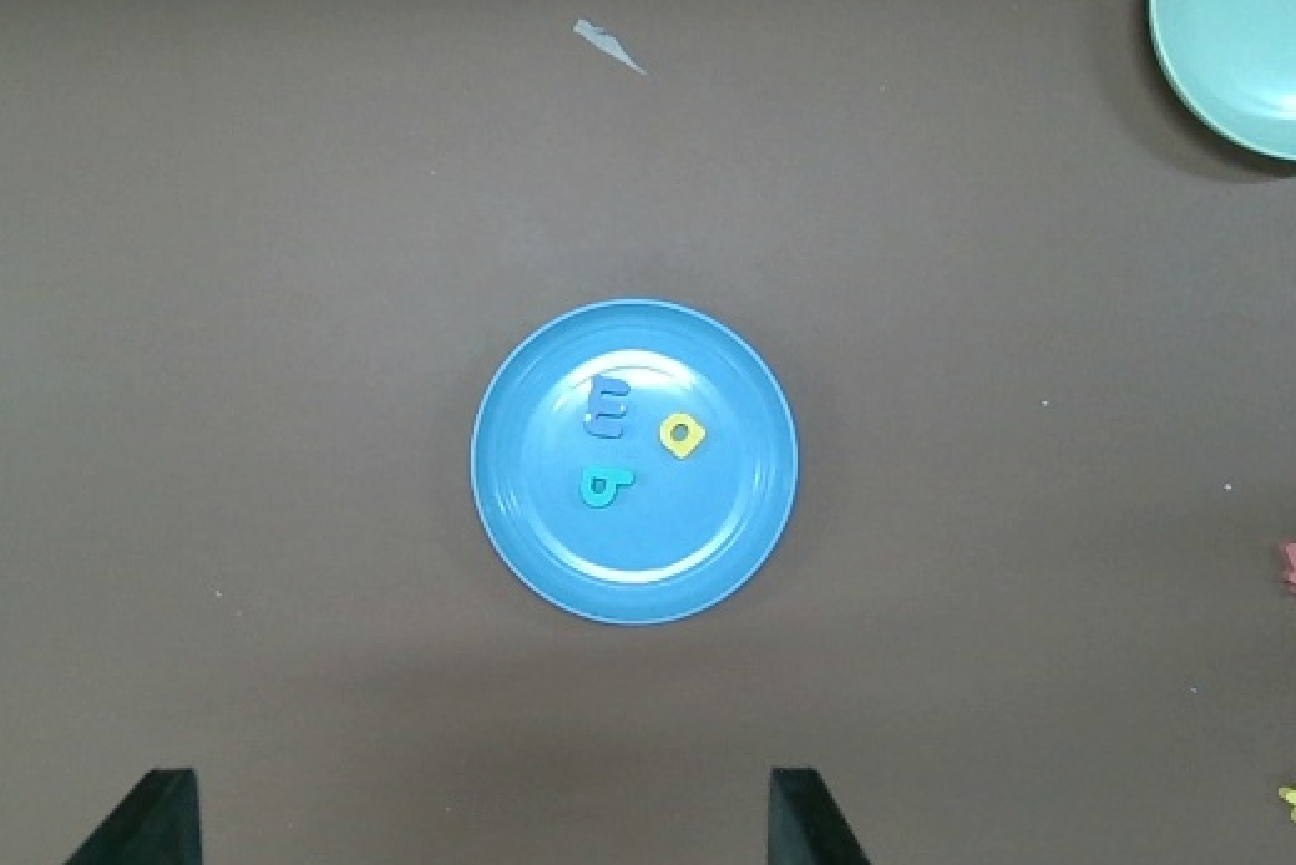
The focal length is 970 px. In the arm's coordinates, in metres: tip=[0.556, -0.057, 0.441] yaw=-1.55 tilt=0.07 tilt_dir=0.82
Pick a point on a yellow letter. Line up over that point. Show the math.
Yellow letter: pixel (684, 437)
Spot straight below the gripper: (572, 498)
Error right in the picture ~ 0.070 m
Error up in the picture ~ 0.037 m
Picture right, in the arm's axes = (cos(yaw), sin(yaw)) = (cos(-1.55), sin(-1.55)) = (0.021, -1.000)
Picture up, in the arm's axes = (-sin(yaw), cos(yaw)) = (1.000, 0.021)
Move = error right * picture right + error up * picture up = 0.070 * (0.021, -1.000) + 0.037 * (1.000, 0.021) = (0.038, -0.069) m
Goal = tip + move = (0.556, -0.057) + (0.038, -0.069) = (0.594, -0.126) m
Length of the move = sqrt(0.038**2 + (-0.069)**2) = 0.079 m
Already lined up (within 0.02 m)? 0.079 >= 0.02, so no
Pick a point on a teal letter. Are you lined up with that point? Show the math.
Teal letter: pixel (604, 484)
Spot straight below the gripper: (572, 498)
Error right in the picture ~ 0.020 m
Error up in the picture ~ 0.009 m
Picture right, in the arm's axes = (cos(yaw), sin(yaw)) = (cos(-1.55), sin(-1.55)) = (0.021, -1.000)
Picture up, in the arm's axes = (-sin(yaw), cos(yaw)) = (1.000, 0.021)
Move = error right * picture right + error up * picture up = 0.020 * (0.021, -1.000) + 0.009 * (1.000, 0.021) = (0.009, -0.020) m
Goal = tip + move = (0.556, -0.057) + (0.009, -0.020) = (0.565, -0.077) m
Length of the move = sqrt(0.009**2 + (-0.020)**2) = 0.022 m
Lined up (within 0.02 m)? 0.022 >= 0.02, so no
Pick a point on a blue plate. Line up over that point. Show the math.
Blue plate: pixel (729, 527)
Spot straight below the gripper: (572, 498)
Error right in the picture ~ 0.097 m
Error up in the picture ~ -0.019 m
Picture right, in the arm's axes = (cos(yaw), sin(yaw)) = (cos(-1.55), sin(-1.55)) = (0.021, -1.000)
Picture up, in the arm's axes = (-sin(yaw), cos(yaw)) = (1.000, 0.021)
Move = error right * picture right + error up * picture up = 0.097 * (0.021, -1.000) + (-0.019) * (1.000, 0.021) = (-0.017, -0.097) m
Goal = tip + move = (0.556, -0.057) + (-0.017, -0.097) = (0.539, -0.154) m
Length of the move = sqrt((-0.017)**2 + (-0.097)**2) = 0.098 m
Already lined up (within 0.02 m)? 0.098 >= 0.02, so no
